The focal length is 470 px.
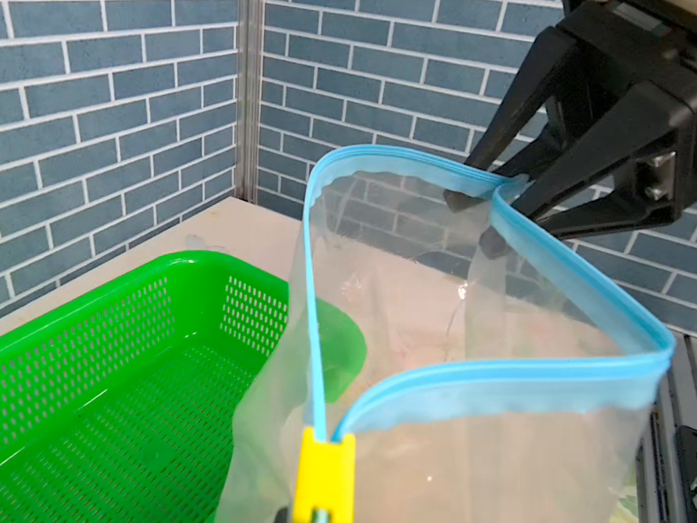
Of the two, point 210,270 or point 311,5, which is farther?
point 311,5

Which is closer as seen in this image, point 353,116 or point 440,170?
point 440,170

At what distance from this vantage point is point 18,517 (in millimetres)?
356

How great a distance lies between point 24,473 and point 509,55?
2.394ft

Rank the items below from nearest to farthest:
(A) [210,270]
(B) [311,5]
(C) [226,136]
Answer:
(A) [210,270] → (B) [311,5] → (C) [226,136]

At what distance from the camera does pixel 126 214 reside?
68.6cm

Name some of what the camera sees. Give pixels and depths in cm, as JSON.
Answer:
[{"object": "yellow slider", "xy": [323, 494], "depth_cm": 8.3}]

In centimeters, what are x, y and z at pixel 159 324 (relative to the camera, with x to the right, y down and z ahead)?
(-21.3, 6.6, 50.4)

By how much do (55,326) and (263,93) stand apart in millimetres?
576

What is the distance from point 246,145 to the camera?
88.8 centimetres

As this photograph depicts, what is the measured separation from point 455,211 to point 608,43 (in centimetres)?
8.4

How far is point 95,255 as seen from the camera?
0.66m

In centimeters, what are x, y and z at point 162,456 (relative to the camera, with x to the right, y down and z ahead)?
(-17.3, 16.8, 42.1)

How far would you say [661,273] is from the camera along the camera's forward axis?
2.291ft

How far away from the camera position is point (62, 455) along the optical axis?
0.40 meters

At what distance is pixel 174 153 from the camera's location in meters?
0.74

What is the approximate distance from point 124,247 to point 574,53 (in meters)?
0.67

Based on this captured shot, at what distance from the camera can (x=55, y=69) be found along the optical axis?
511mm
